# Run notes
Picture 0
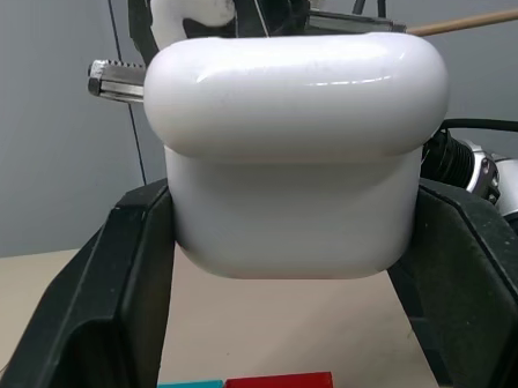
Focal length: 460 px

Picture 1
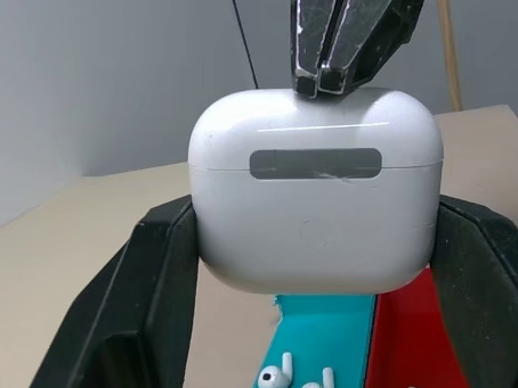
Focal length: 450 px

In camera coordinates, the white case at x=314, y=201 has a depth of 8.7 cm.
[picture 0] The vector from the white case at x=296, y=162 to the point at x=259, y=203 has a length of 1.3 cm.
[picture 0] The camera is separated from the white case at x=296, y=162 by 7.7 cm.
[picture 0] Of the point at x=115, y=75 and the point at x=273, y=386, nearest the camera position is the point at x=115, y=75.
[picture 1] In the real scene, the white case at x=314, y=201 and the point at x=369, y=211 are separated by 1.1 cm, point to point.
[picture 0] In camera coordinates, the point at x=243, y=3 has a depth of 9.3 cm.
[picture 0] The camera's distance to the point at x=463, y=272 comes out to 7.2 cm.
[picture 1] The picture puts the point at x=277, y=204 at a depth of 8.8 cm.
